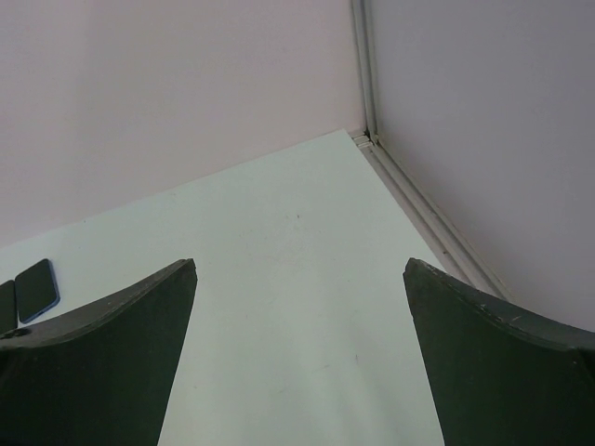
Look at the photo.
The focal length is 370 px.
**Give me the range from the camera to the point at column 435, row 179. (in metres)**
0.624 m

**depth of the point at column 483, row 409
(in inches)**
3.3 in

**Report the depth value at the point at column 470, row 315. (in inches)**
3.6 in

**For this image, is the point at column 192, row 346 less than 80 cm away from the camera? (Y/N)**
Y

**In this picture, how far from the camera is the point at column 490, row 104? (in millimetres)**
422 mm

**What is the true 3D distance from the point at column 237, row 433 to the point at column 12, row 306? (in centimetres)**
52.1 cm

